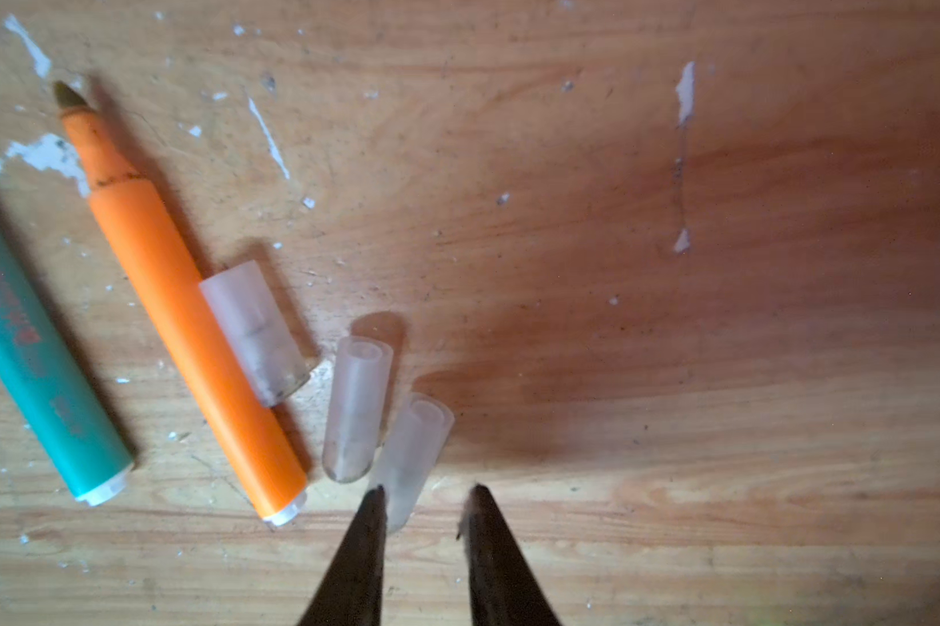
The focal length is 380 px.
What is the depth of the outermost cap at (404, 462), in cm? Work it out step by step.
Actual size ≈ 1.5 cm
Edges: (381, 451), (429, 474)
Apparent size = sqrt((429 - 381)^2 + (474 - 451)^2) = 53 px
Distance from the camera = focal length * actual size / apparent size = 380 * 1.5 / 53 = 10.8 cm
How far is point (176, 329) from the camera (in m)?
0.102
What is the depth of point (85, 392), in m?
0.120
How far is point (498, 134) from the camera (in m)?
0.097
